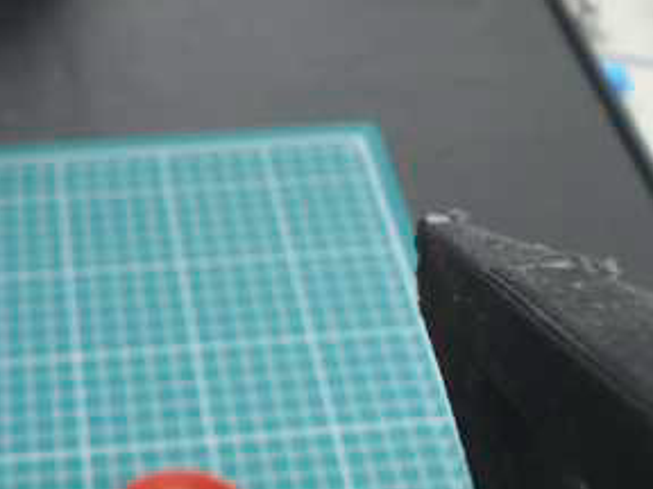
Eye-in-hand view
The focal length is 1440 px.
How far is the spot at pixel [261, 245] from me, looking through this camera in mm? -> 661 mm
Judge whether the spot at pixel [289, 284] lies more than 1000 mm away from the camera. -> no
Depth reading at the spot at pixel [311, 275] in mm? -> 650 mm
The spot at pixel [377, 84] and the spot at pixel [425, 413]: which of them is farther from the lens? -> the spot at pixel [377, 84]
What is the depth value of the spot at pixel [10, 195] in mm? -> 669 mm
how far away is the spot at pixel [270, 313] from the camera in this shot
Measure in mm. -> 631 mm
Measure the straight-line distance from the spot at pixel [10, 195] to the spot at pixel [261, 245]. Measure in mm. -> 121 mm
